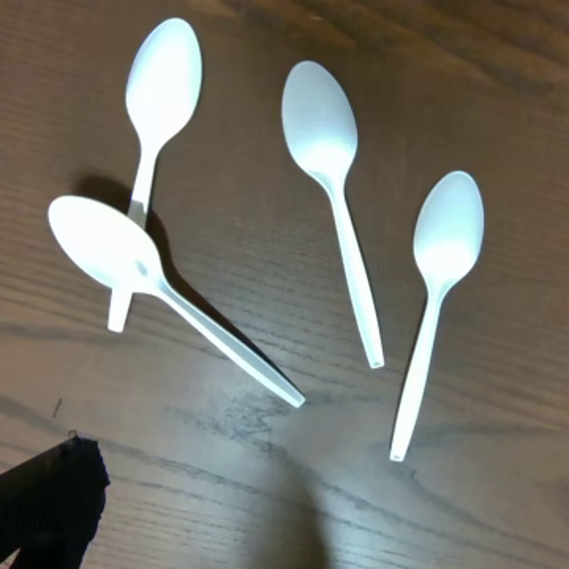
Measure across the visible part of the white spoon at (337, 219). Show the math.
True size ≈ 15.2 cm
Edges: (306, 62), (362, 341)
Apparent size = sqrt((362 - 306)^2 + (341 - 62)^2) = 285 px
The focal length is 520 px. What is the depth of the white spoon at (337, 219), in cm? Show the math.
Depth = focal length * true size / apparent size = 520 * 15.2 / 285 = 27.7 cm
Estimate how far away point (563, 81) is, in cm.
26.9
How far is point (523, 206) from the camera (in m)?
0.280
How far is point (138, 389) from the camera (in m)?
0.294
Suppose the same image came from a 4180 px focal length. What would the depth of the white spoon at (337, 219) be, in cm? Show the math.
Depth = focal length * true size / apparent size = 4180 * 15.2 / 285 = 222.9 cm
